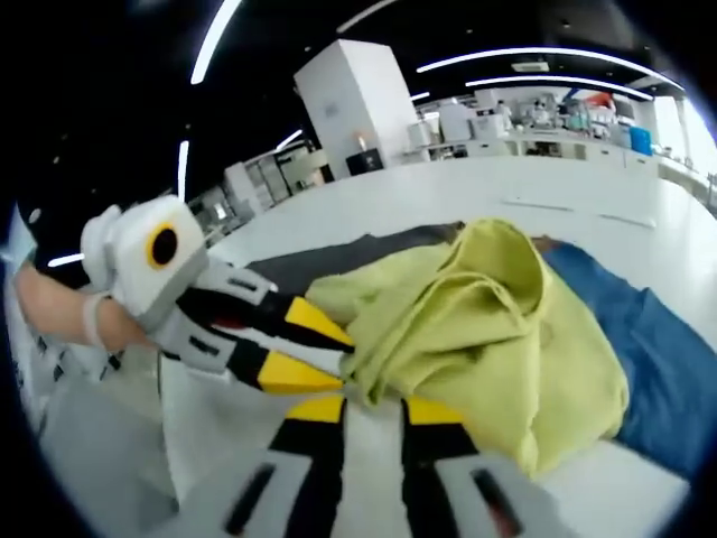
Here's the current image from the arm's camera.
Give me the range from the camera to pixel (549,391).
9.1 centimeters.
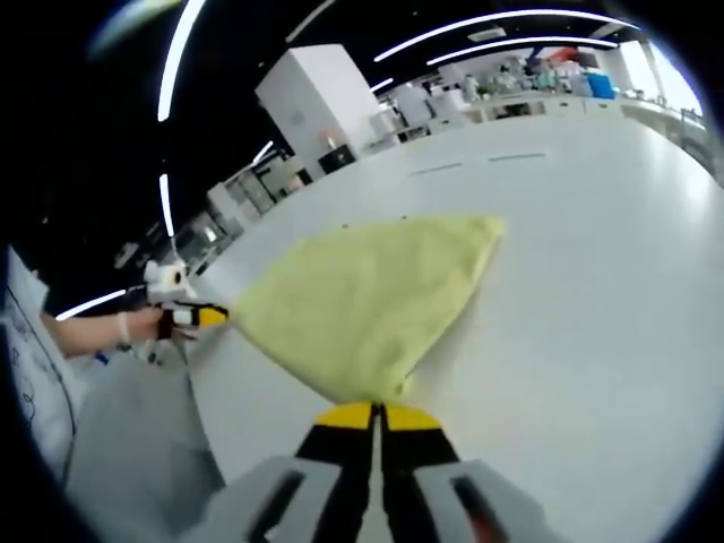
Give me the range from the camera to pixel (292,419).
15.5 centimeters.
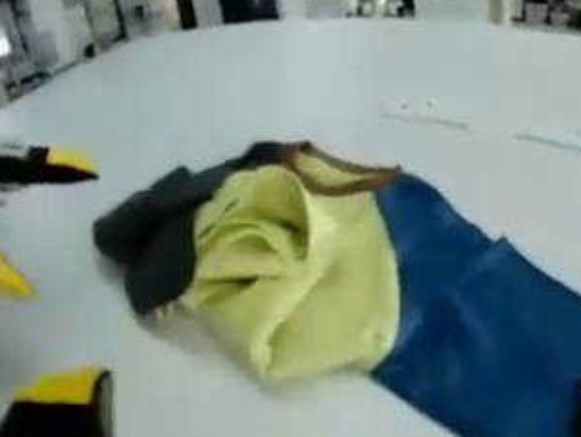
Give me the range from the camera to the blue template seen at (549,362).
19.5 centimeters.
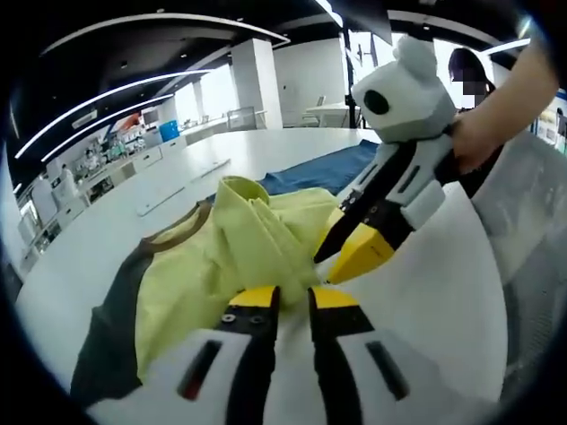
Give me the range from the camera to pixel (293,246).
14.4 centimeters.
